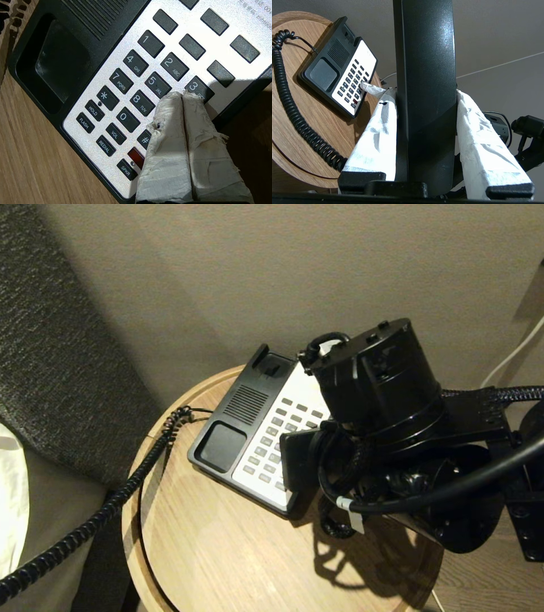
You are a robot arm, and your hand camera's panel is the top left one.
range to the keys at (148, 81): 5.3 in
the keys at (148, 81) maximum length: 0.6 in
